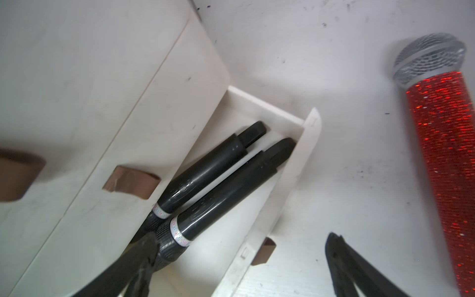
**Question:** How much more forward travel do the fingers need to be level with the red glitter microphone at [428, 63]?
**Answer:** 11.7 cm

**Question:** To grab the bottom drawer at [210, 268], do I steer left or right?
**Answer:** Left

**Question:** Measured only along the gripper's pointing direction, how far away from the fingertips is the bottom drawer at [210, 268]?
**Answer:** 6.8 cm

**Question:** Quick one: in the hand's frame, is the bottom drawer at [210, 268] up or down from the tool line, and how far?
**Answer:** 14.5 cm down

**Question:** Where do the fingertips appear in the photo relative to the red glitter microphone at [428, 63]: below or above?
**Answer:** Below

